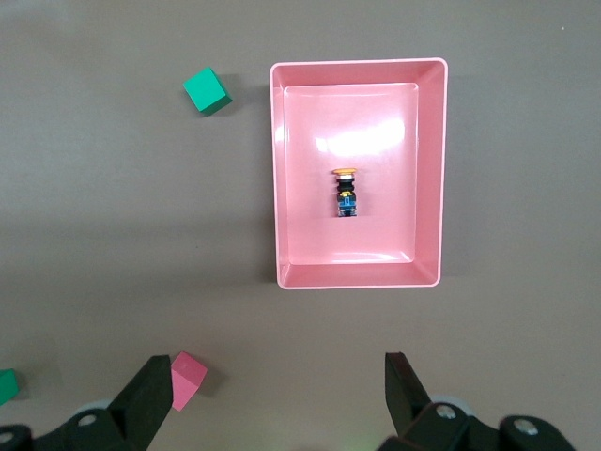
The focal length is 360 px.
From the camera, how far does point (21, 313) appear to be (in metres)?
0.666

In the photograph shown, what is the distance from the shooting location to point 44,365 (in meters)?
0.683

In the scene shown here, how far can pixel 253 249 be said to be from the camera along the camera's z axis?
635 mm

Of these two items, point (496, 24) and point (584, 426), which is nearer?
point (496, 24)

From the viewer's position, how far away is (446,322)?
647 millimetres

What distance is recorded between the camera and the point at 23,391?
0.695 meters

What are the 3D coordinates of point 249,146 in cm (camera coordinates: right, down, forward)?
(-8.9, -13.5, 60.5)

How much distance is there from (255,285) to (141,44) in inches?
17.32

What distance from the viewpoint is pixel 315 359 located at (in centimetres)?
66.7

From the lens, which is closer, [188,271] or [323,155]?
[323,155]

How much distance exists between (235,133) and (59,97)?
29.9 cm

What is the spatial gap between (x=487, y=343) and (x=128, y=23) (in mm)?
819

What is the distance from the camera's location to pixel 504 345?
0.651 metres

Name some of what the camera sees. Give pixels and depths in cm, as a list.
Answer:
- button (346, 194): 57.7 cm
- pink tray (429, 179): 55.4 cm

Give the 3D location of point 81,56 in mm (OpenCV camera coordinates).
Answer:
(-361, -278, 587)

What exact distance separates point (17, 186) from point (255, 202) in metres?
0.417

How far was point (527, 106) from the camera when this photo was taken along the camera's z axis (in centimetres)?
58.0
